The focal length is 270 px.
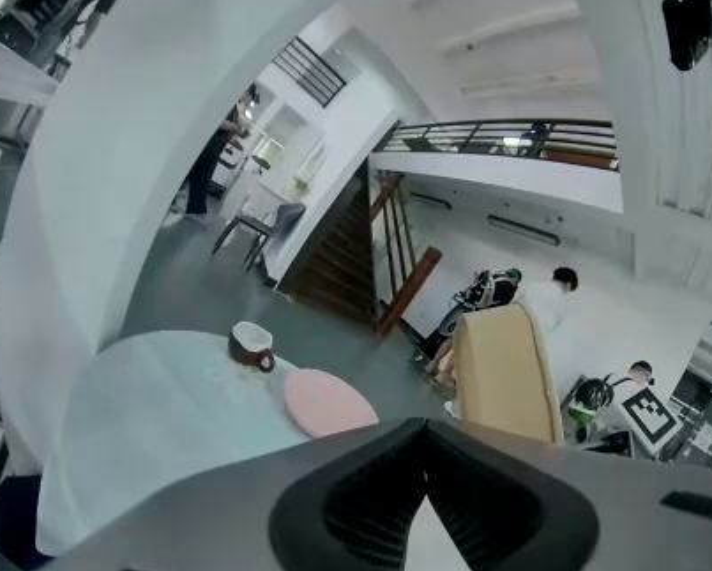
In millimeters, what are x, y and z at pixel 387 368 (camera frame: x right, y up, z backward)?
(302, -845, -2634)

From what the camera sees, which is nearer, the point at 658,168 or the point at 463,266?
the point at 658,168

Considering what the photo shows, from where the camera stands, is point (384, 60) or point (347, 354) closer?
point (347, 354)

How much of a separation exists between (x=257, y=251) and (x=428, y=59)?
5.81m

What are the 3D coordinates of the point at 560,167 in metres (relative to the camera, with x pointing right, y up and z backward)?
(2.137, 1.332, -2.186)

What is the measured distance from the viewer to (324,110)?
17.191 feet

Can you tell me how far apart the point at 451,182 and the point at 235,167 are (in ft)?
12.83

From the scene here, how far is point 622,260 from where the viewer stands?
7.178ft

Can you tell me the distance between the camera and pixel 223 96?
1.265ft

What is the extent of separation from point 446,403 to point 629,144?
2.64 m

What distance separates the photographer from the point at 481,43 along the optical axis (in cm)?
391.5

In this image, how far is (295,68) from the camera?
4718mm

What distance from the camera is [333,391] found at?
691 mm

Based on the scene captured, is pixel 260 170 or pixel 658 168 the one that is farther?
pixel 260 170

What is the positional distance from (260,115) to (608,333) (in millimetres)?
6828

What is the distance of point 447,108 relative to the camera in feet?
17.79

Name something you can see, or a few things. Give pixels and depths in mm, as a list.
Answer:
- container [506,366]: 142 mm

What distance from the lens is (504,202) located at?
348.7 cm
